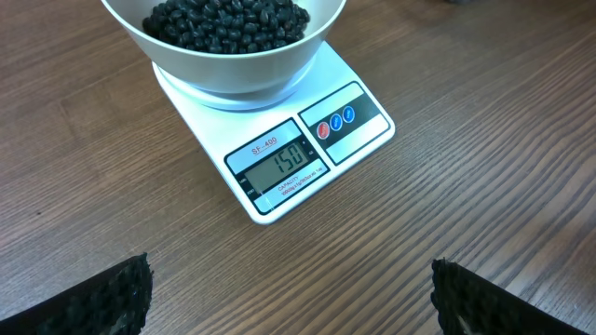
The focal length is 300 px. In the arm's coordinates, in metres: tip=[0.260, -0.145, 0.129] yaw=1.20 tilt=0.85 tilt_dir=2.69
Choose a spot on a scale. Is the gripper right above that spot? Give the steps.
Scale: at (321, 78)
Spot straight below the gripper: (279, 285)
Error right in the picture ≈ 0.030 m
Error up in the picture ≈ 0.173 m
Picture right, in the arm's axes = (cos(yaw), sin(yaw)) = (cos(1.20), sin(1.20)) = (0.362, 0.932)
Picture up, in the arm's axes = (-sin(yaw), cos(yaw)) = (-0.932, 0.362)
Move = error right · picture right + error up · picture up = 0.030 · (0.362, 0.932) + 0.173 · (-0.932, 0.362) = (-0.150, 0.091) m
Goal = tip + move = (0.260, -0.145) + (-0.150, 0.091) = (0.110, -0.054) m
Distance to move = √((-0.150)² + 0.091²) = 0.175 m
Lined up (within 0.02 m)? 0.175 ≥ 0.02, so no
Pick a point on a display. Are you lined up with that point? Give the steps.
Display: at (282, 167)
Spot straight below the gripper: (279, 285)
Error right in the picture ≈ -0.002 m
Error up in the picture ≈ 0.087 m
Picture right, in the arm's axes = (cos(yaw), sin(yaw)) = (cos(1.20), sin(1.20)) = (0.362, 0.932)
Picture up, in the arm's axes = (-sin(yaw), cos(yaw)) = (-0.932, 0.362)
Move = error right · picture right + error up · picture up = -0.002 · (0.362, 0.932) + 0.087 · (-0.932, 0.362) = (-0.082, 0.030) m
Goal = tip + move = (0.260, -0.145) + (-0.082, 0.030) = (0.178, -0.115) m
Distance to move = √((-0.082)² + 0.030²) = 0.087 m
Lined up (within 0.02 m)? 0.087 ≥ 0.02, so no
